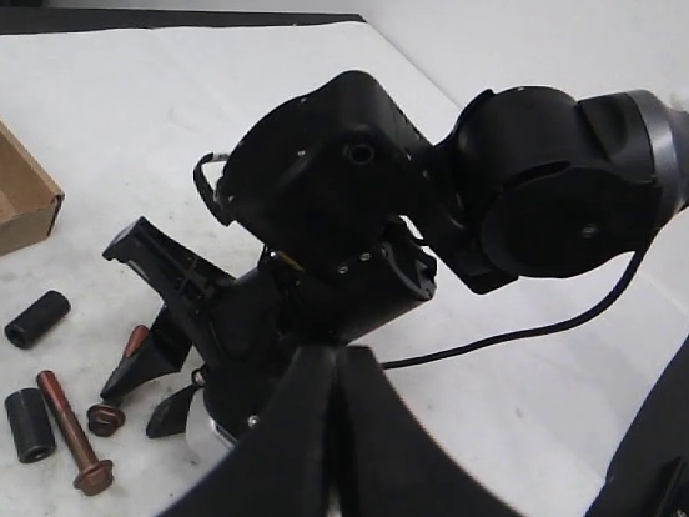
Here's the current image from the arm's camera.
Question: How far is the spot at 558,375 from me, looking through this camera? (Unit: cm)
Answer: 56.8 cm

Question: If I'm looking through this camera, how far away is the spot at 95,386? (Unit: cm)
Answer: 35.8 cm

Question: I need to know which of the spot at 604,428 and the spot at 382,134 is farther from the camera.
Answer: the spot at 604,428

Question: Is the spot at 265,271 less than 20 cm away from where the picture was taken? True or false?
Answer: false

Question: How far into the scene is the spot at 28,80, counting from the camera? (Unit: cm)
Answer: 49.3 cm

